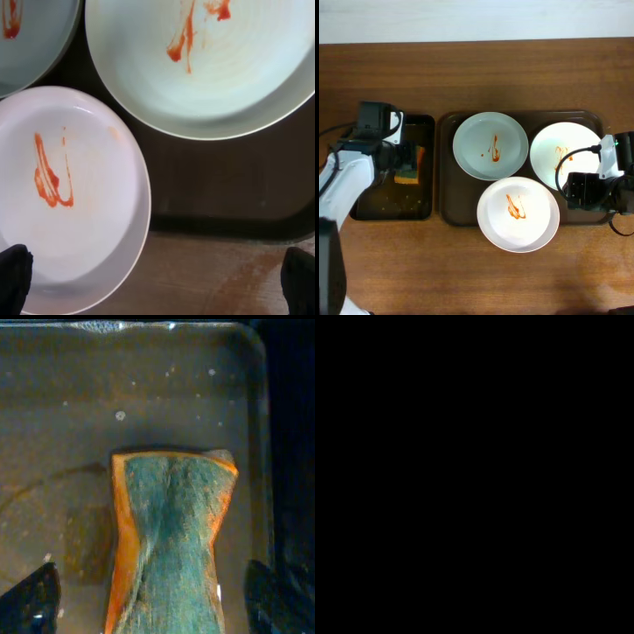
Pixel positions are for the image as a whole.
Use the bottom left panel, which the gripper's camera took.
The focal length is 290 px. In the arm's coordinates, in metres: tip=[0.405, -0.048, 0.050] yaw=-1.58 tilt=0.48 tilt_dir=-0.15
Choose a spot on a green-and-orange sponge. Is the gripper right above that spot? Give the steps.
Green-and-orange sponge: pixel (170, 536)
Where the gripper would land: (148, 558)
Gap right in the image ≈ 0.010 m
Gap up in the image ≈ 0.009 m
Image right, in the arm's axes = (cos(yaw), sin(yaw)) = (cos(-1.58), sin(-1.58)) = (-0.009, -1.000)
Image up, in the arm's axes = (-sin(yaw), cos(yaw)) = (1.000, -0.009)
Move = gap right * image right + gap up * image up = 0.010 * (-0.009, -1.000) + 0.009 * (1.000, -0.009) = (0.009, -0.010) m
New position = tip + move = (0.405, -0.048) + (0.009, -0.010) = (0.414, -0.058) m
Length of the move = sqrt(0.009^2 + (-0.010)^2) = 0.013 m
Lined up (within 0.02 m)? 0.013 < 0.02, so yes
